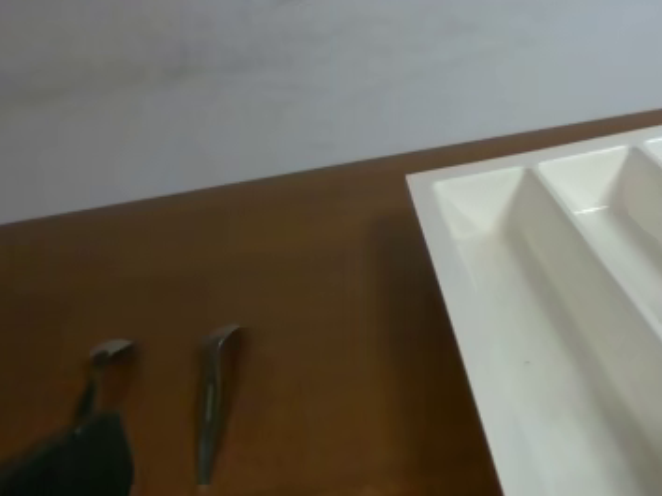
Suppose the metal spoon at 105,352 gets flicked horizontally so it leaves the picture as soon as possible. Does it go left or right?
left
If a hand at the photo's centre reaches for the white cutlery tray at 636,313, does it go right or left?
right
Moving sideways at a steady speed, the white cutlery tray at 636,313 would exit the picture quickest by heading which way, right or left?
right
